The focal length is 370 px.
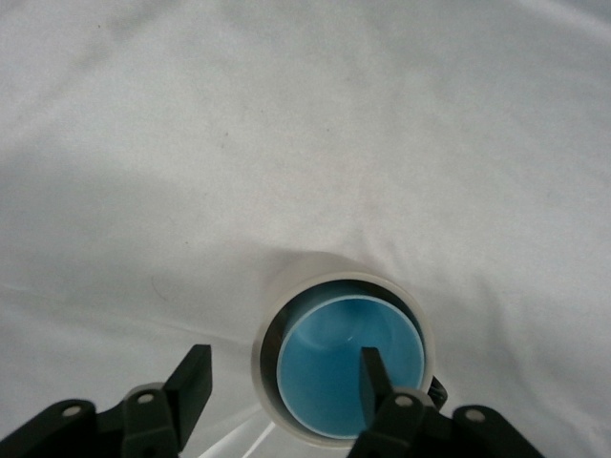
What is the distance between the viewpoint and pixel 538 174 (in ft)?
0.899

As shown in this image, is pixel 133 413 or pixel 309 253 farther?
pixel 309 253

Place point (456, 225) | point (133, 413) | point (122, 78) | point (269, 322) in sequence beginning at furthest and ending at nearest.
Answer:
point (456, 225) → point (122, 78) → point (269, 322) → point (133, 413)

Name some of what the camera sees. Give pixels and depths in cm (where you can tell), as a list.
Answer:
- blue cup (348,366): 23.4 cm
- cloth (305,125): 25.5 cm
- mug (287,287)

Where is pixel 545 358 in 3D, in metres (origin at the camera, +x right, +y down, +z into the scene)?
(0.187, 0.099, 0.289)

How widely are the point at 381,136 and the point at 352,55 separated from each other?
0.192 ft

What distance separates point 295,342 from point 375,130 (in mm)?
156

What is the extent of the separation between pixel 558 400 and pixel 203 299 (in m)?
0.290

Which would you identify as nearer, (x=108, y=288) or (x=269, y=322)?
(x=269, y=322)

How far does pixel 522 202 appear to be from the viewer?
27.5 cm

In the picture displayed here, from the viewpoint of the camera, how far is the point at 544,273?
0.926ft

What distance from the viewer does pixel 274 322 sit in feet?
0.702

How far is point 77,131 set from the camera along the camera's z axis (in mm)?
241

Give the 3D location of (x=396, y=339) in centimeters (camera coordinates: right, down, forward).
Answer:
(5.3, 6.3, 22.0)

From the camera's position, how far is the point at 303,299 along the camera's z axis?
0.215 metres

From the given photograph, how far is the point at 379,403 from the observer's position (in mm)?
120

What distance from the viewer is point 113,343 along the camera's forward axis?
25.8cm

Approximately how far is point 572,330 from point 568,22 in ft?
0.758
